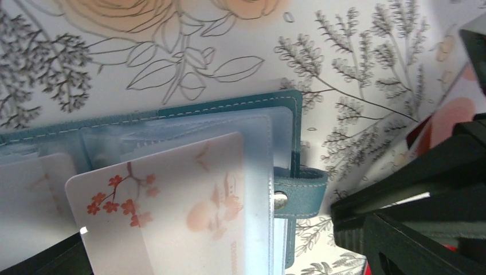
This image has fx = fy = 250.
- Is the list [the blossom-printed white card @ (157, 206), the pale VIP card @ (38, 224)] already sorted by image x from largest to smallest, with x growing rightward? Answer in JSON.
- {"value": "yes"}
- Which way, left or right in the image, would the blossom-printed white card @ (157, 206) be shoved if the pale VIP card @ (38, 224) were pushed straight into it? Answer in JSON.
- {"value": "right"}
